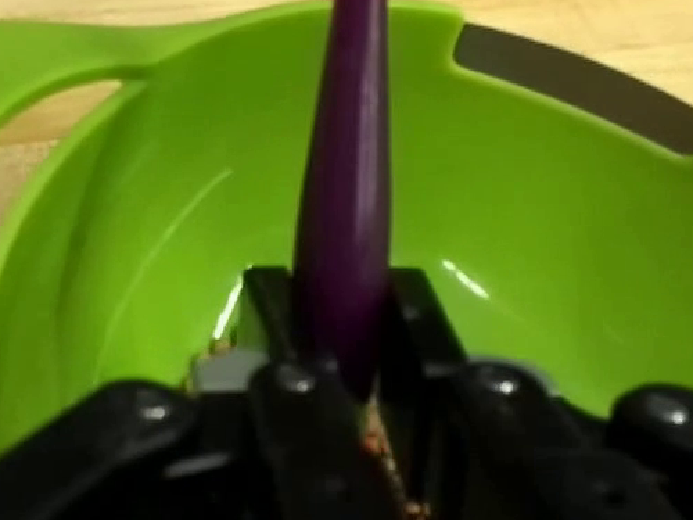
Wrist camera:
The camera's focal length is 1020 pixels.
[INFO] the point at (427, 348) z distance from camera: 0.145 m
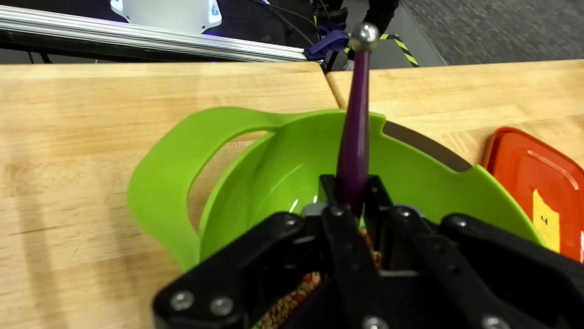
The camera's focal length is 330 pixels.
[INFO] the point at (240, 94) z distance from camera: 0.309 m
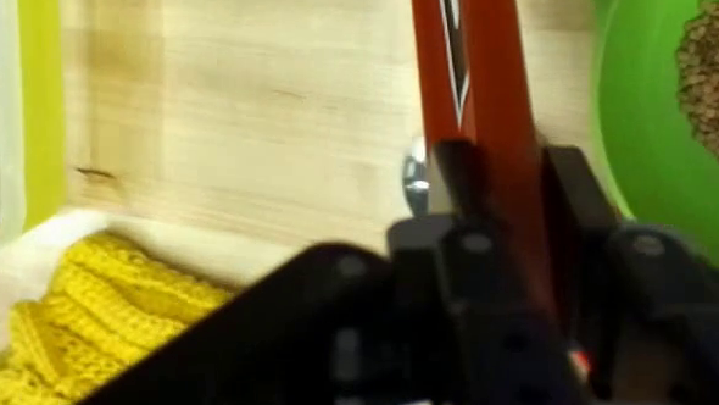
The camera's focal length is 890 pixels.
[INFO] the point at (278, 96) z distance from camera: 0.479 m
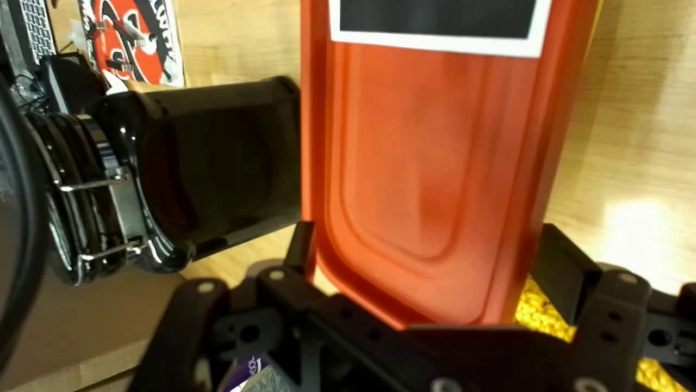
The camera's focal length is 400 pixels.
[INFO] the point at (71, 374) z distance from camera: 0.415 m
